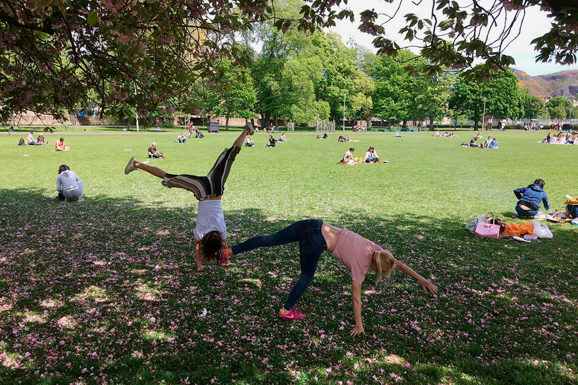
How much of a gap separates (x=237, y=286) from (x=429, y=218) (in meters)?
7.06

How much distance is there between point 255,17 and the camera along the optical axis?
7914 millimetres

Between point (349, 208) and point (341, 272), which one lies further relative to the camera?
point (349, 208)

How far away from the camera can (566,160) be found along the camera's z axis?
995 inches

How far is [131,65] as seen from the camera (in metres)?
8.42

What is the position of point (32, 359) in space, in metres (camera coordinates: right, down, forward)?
(-3.01, 1.96, 4.41)

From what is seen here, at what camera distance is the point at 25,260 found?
7.60 metres

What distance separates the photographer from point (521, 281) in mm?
6941

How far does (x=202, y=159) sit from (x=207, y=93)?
41.6 m

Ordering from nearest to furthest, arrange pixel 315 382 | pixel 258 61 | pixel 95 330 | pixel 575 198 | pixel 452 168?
pixel 315 382 < pixel 95 330 < pixel 575 198 < pixel 452 168 < pixel 258 61

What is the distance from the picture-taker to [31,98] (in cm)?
847

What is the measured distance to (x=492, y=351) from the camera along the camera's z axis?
478 cm

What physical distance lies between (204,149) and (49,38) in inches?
914

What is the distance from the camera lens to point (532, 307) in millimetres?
5902

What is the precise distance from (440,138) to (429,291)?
5559 cm

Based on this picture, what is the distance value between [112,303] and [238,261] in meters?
2.58

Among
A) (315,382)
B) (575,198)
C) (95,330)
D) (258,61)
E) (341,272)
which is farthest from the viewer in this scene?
(258,61)

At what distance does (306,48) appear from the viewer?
66.4 meters

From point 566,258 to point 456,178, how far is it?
36.4 feet

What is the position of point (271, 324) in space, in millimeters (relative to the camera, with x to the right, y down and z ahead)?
(-250, 1871, 5324)

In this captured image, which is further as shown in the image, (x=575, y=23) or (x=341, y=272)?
(x=341, y=272)

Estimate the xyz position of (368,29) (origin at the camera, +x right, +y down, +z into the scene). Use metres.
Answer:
(1.51, -3.11, 7.15)

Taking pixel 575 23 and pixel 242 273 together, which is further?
pixel 242 273
